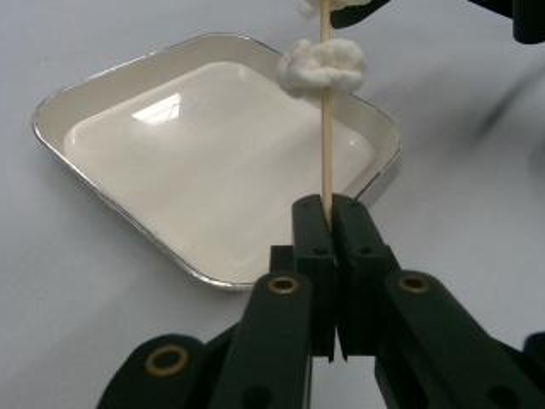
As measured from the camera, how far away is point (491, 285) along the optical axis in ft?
0.57

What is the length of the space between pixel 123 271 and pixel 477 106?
27.3cm

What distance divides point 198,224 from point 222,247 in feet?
0.05

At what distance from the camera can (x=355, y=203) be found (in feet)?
0.33

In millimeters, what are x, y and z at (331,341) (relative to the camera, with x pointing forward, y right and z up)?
(80, 13, -30)

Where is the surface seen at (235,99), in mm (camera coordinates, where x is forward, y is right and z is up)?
(231, -23, 65)

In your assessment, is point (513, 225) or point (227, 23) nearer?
point (513, 225)

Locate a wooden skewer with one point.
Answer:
[326, 128]

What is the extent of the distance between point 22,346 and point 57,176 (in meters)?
0.08

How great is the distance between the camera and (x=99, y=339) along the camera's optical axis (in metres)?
0.13

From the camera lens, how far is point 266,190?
0.19 m

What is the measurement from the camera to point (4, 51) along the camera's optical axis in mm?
230

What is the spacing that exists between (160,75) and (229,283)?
0.494ft

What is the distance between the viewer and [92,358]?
0.13 meters

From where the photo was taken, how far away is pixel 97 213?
16.7 centimetres

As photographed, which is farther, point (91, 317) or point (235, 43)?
point (235, 43)

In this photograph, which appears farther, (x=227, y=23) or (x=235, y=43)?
(x=227, y=23)

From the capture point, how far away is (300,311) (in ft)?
0.21
